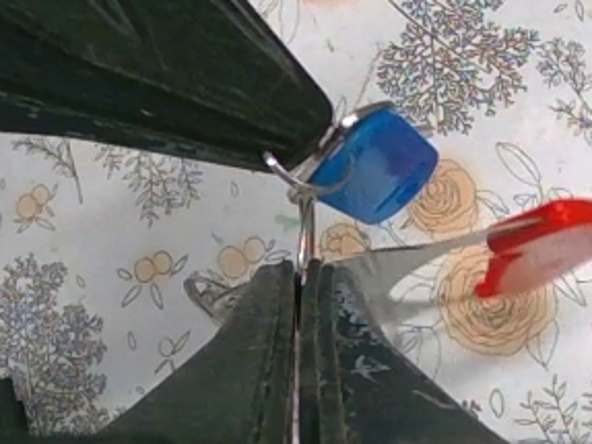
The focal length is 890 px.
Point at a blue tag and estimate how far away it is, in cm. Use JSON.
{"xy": [382, 157], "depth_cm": 16.2}
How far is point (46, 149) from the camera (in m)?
0.370
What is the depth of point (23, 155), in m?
0.372
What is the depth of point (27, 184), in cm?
36.9
